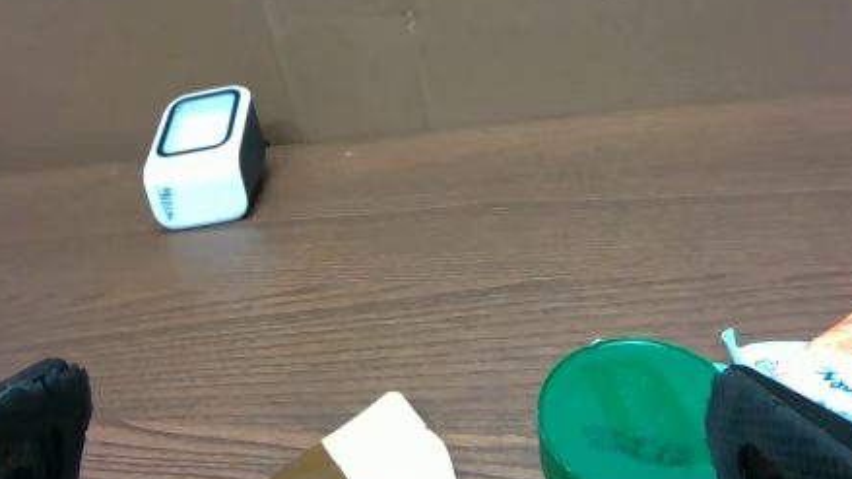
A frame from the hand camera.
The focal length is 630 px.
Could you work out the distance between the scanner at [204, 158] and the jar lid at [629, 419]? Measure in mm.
436
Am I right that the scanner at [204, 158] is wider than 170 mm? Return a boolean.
False
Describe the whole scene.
A brown wood-grain surface runs up to a plain brown backing. A boxy white and dark device sits at the back left, while a round green lid, a white and brown piece that looks like card, and part of a printed packet are near the front. Dark gripper fingers show at the lower left and right edges.
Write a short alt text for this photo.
A gripper's-eye view of a wood-grain surface with a few small items spread across it.
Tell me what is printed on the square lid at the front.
The lid at the front is round rather than square, and the faint dark print on it is too blurry to read.
